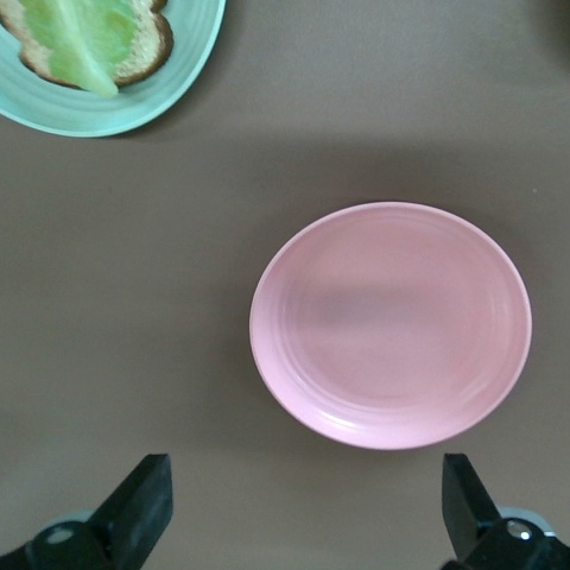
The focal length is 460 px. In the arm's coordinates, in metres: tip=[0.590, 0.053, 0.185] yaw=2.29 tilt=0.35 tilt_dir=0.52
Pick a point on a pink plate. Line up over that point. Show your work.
Pink plate: at (390, 321)
Going straight down, the gripper lands at: (339, 270)
Offset right in the image ≈ 0.038 m
Offset up in the image ≈ -0.042 m
Image right, in the arm's axes = (cos(yaw), sin(yaw)) = (cos(2.29), sin(2.29)) = (-0.659, 0.752)
Image up, in the arm's axes = (-sin(yaw), cos(yaw)) = (-0.752, -0.659)
Move = offset right × image right + offset up × image up = 0.038 × (-0.659, 0.752) + (-0.042) × (-0.752, -0.659) = (0.007, 0.056) m
Target = tip + move = (0.590, 0.053) + (0.007, 0.056) = (0.597, 0.109) m
Length of the move = √(0.007² + 0.056²) = 0.056 m
Lined up before moving (within 0.02 m)? 0.056 ≥ 0.02, so no
